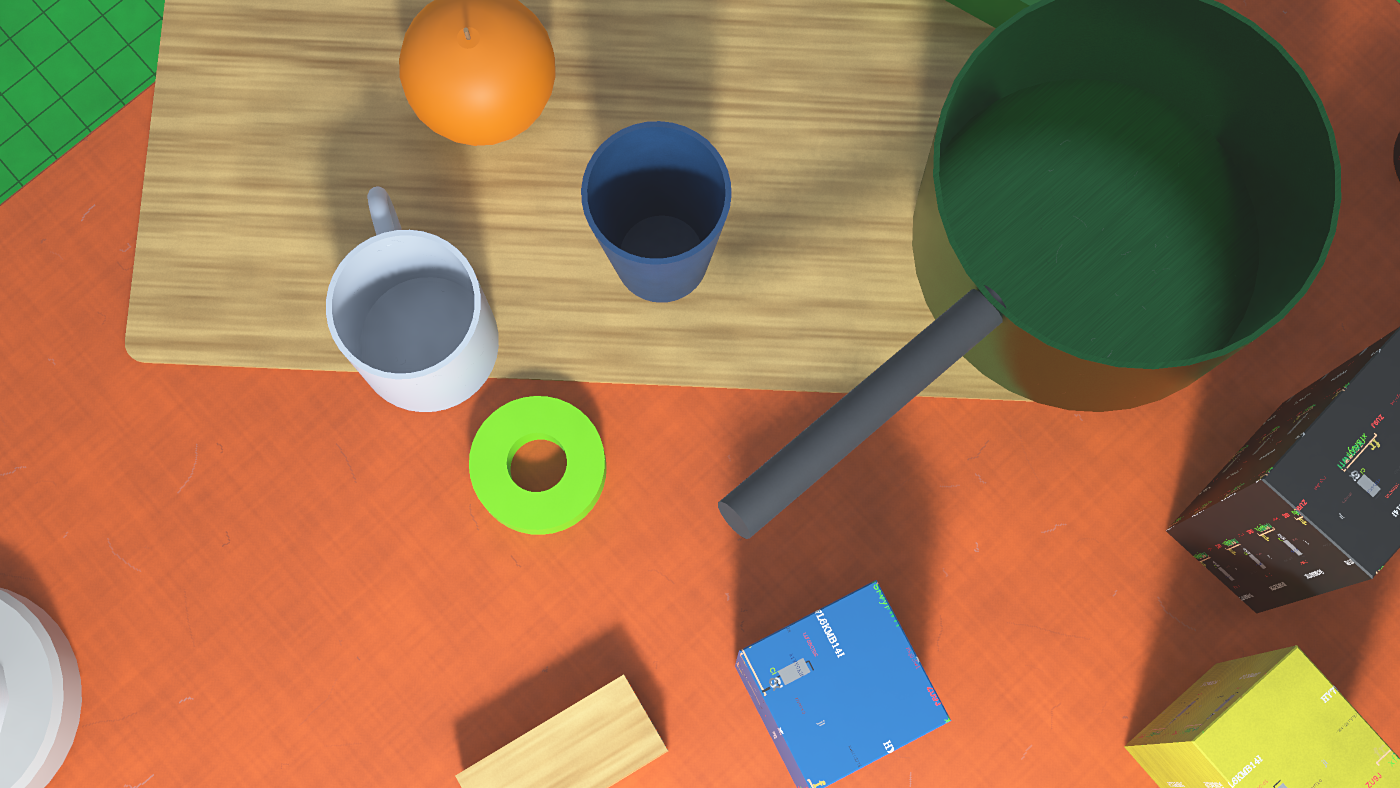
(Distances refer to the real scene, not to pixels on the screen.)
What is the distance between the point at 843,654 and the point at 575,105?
0.36 meters

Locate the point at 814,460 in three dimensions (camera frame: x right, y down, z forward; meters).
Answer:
(0.053, 0.031, 0.811)

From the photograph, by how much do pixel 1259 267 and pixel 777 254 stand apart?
264mm

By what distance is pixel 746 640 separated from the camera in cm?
93.1

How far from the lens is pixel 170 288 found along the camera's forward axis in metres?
0.97

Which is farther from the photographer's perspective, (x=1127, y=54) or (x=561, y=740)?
(x=1127, y=54)

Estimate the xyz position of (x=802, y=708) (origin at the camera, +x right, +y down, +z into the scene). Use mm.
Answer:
(47, 144, 808)

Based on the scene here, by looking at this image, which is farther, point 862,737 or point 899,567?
point 899,567

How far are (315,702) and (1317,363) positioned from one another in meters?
0.57

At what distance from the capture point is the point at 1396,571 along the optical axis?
93.8 centimetres

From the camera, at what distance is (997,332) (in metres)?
0.88

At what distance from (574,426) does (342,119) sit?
8.86 inches

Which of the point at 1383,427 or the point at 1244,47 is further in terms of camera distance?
the point at 1244,47

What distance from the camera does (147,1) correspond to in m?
1.77

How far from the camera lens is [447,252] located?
90.2cm

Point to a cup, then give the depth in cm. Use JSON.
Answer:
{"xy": [657, 206], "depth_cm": 96.3}

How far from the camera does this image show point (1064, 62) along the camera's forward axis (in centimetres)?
96.8

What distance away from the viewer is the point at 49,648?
2.949 feet
